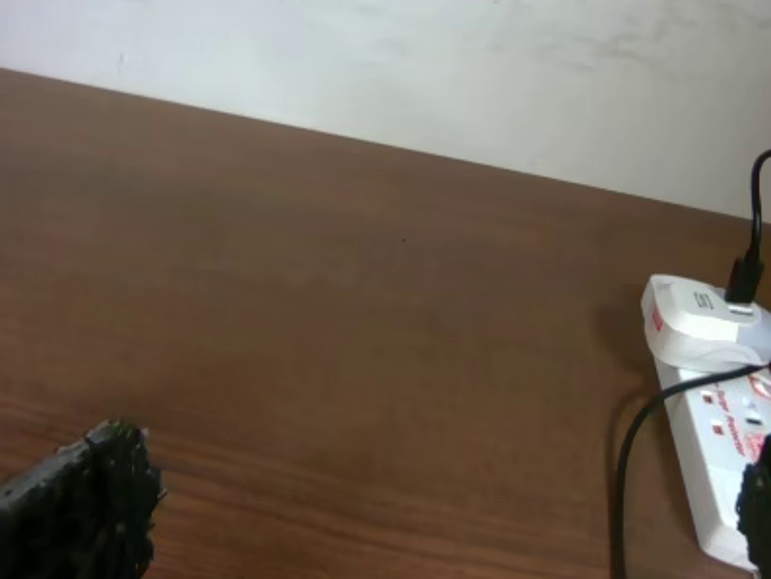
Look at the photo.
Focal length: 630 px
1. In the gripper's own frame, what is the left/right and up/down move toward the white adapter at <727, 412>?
14.2 cm to the right; 15.7 cm down
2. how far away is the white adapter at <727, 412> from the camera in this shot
around 33.3 cm
